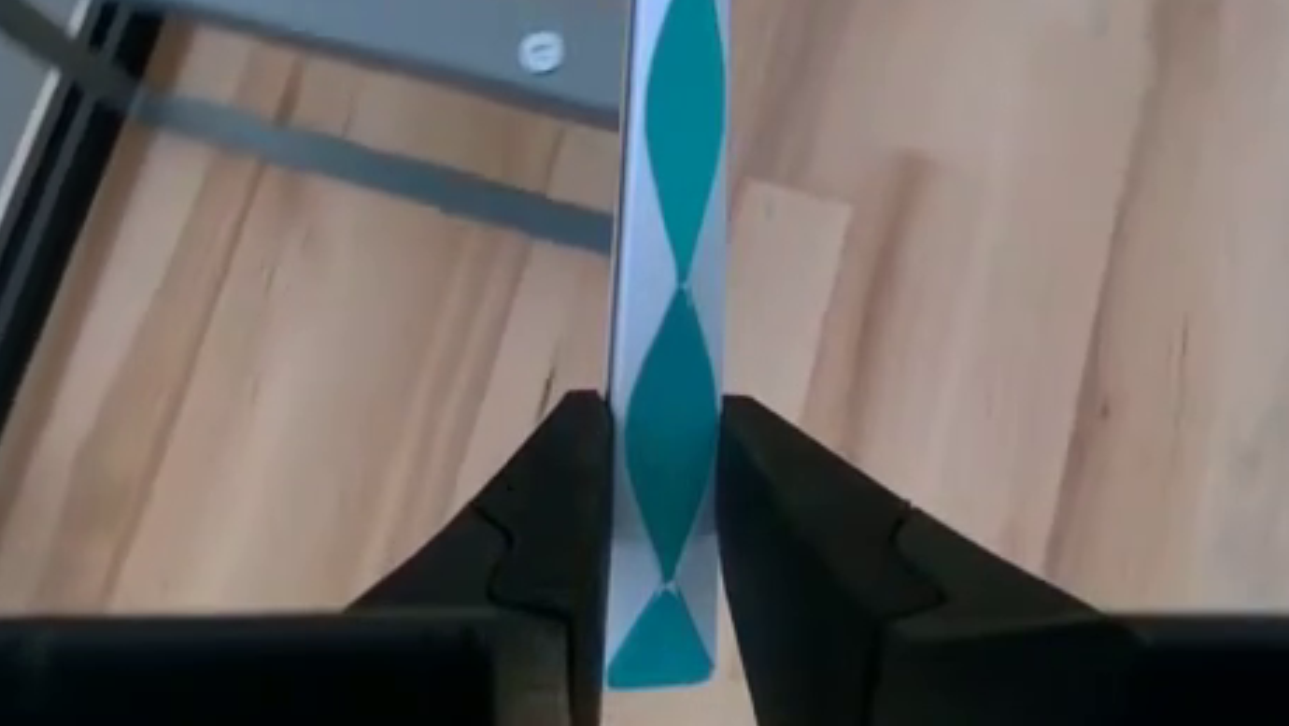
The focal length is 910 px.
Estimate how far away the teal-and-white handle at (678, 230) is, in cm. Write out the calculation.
Physical size ≈ 1.1 cm
Endpoints: (618, 229), (724, 232)
Apparent size = √((724 − 618)² + (232 − 229)²) = 106 px
Depth = focal length × physical size ÷ apparent size = 910 × 1.1 ÷ 106 = 9.4 cm
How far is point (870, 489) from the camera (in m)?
0.08
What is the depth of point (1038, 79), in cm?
34.0
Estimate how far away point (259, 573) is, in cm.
33.4
